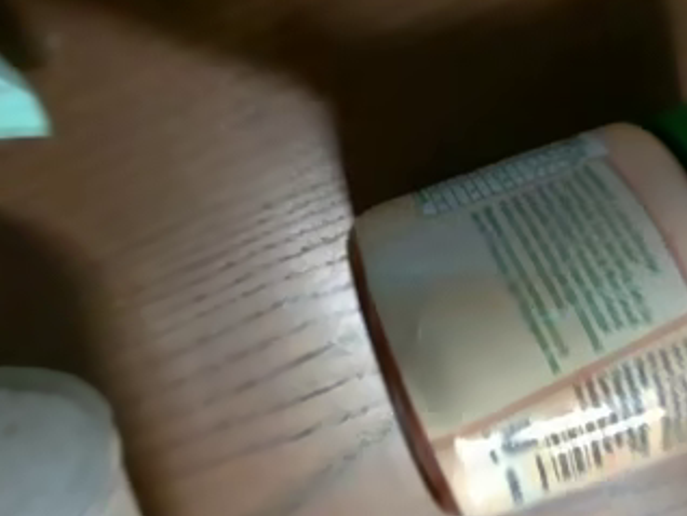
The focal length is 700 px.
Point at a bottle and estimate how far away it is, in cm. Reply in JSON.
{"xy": [623, 288], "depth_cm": 11.4}
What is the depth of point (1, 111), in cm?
12.5
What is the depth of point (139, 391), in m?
0.178
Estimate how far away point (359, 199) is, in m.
0.164
